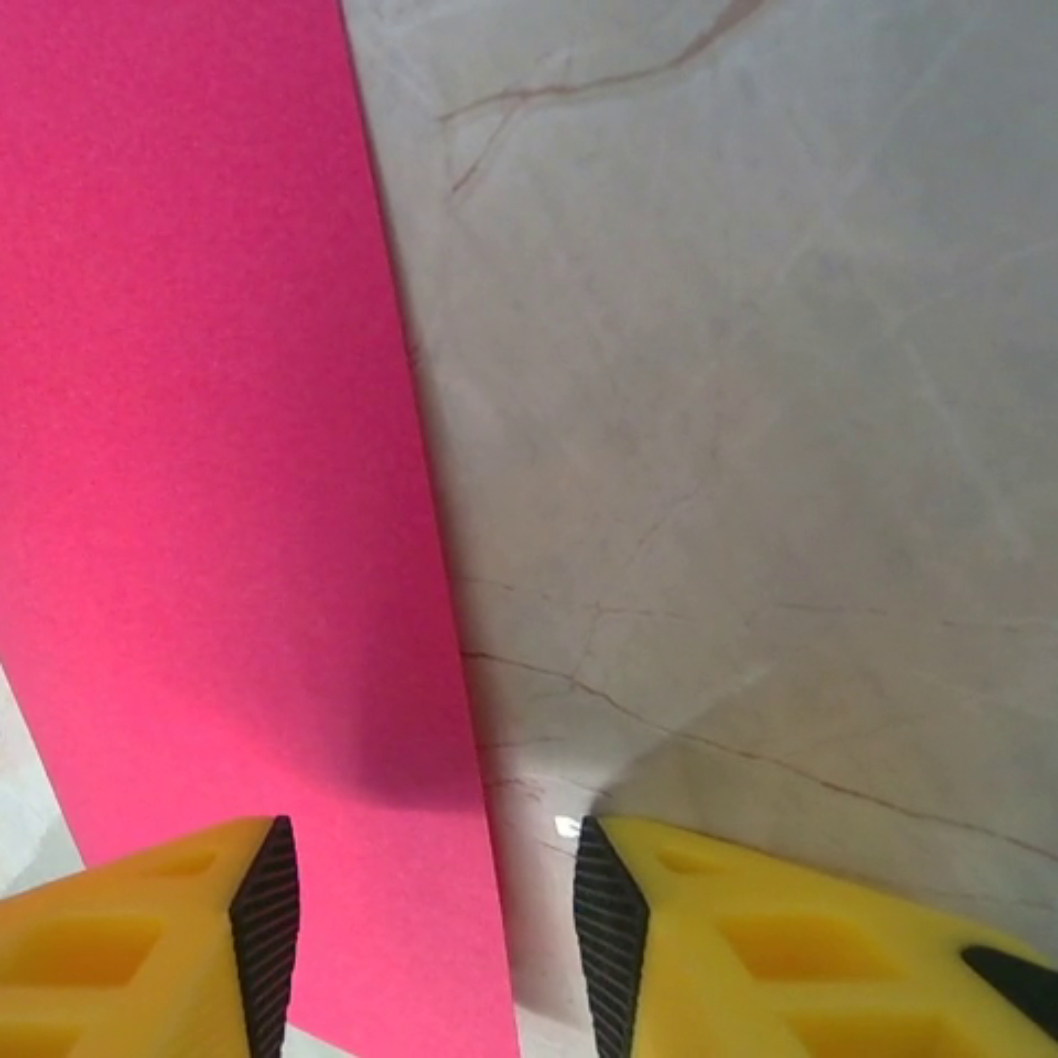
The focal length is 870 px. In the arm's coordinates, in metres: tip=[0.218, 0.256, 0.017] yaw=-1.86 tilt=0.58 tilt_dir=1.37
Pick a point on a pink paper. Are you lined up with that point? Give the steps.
Pink paper: pixel (115, 254)
Where the gripper would land: (473, 810)
Gap right in the picture ≈ -0.043 m
Gap up in the picture ≈ 0.057 m
Picture right, in the arm's axes = (cos(yaw), sin(yaw)) = (cos(-1.86), sin(-1.86)) = (-0.285, -0.958)
Picture up, in the arm's axes = (-sin(yaw), cos(yaw)) = (0.958, -0.285)
Move = gap right × picture right + gap up × picture up = -0.043 × (-0.285, -0.958) + 0.057 × (0.958, -0.285) = (0.067, 0.025) m
New position = tip + move = (0.218, 0.256) + (0.067, 0.025) = (0.285, 0.281) m
Distance to move = √(0.067² + 0.025²) = 0.072 m
Lined up (within 0.02 m)? 0.072 ≥ 0.02, so no
